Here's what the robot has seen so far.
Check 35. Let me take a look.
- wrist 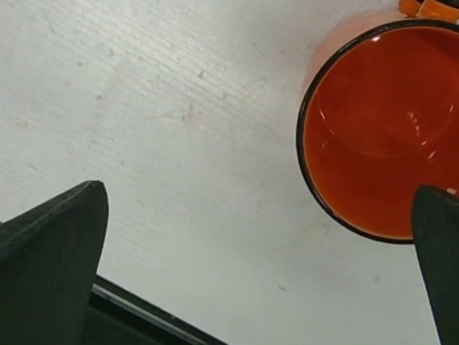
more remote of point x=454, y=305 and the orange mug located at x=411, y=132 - The orange mug located at x=411, y=132
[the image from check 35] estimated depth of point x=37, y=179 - 32.2 centimetres
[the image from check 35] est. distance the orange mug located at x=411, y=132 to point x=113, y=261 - 19.6 centimetres
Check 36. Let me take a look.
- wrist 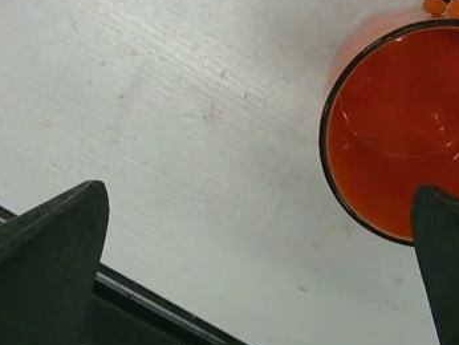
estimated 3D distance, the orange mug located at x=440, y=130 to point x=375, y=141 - 3.5 centimetres
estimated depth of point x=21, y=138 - 31.8 centimetres
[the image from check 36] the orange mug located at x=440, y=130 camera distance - 26.3 centimetres
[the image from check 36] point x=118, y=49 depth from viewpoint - 28.5 centimetres
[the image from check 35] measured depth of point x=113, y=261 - 33.6 centimetres
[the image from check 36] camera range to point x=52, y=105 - 30.6 centimetres
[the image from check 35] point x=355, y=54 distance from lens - 25.7 centimetres
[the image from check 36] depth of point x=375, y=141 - 27.1 centimetres
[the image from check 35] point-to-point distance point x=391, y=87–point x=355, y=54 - 2.6 centimetres
